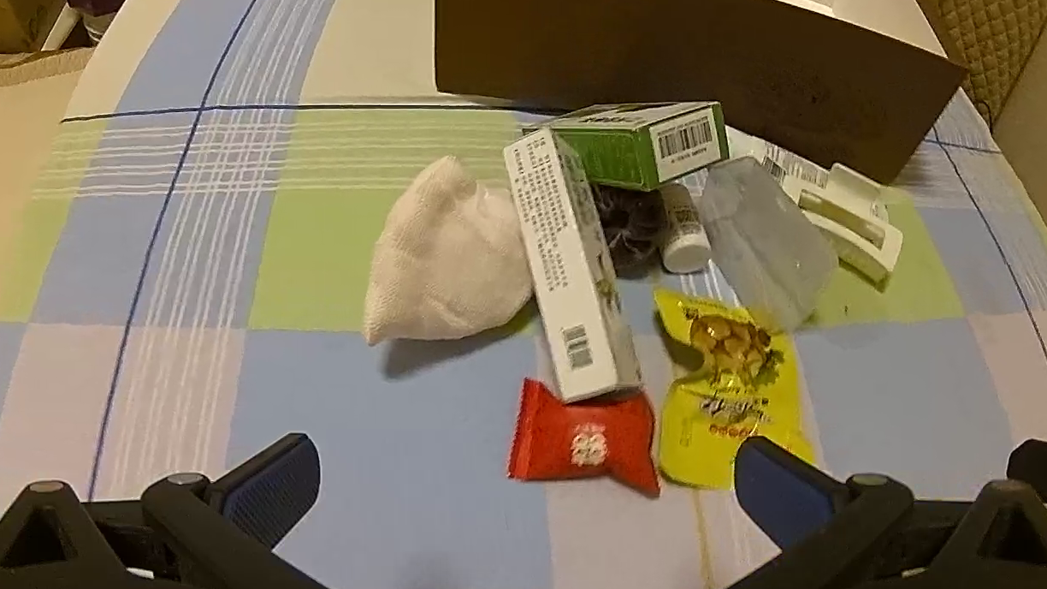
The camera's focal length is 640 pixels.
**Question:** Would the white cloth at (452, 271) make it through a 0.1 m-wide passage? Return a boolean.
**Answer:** True

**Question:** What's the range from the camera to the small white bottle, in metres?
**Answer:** About 0.338 m

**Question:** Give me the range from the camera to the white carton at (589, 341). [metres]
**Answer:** About 0.272 m

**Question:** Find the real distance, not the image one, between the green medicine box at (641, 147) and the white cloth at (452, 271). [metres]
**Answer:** About 0.103 m

